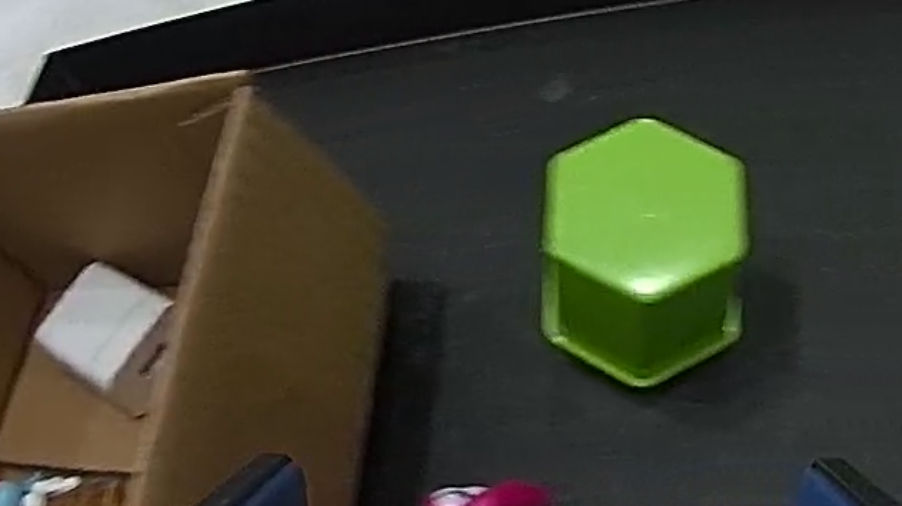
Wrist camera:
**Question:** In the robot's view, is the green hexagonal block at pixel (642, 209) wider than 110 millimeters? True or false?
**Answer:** False

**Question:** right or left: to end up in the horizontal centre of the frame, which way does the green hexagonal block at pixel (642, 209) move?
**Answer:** Left

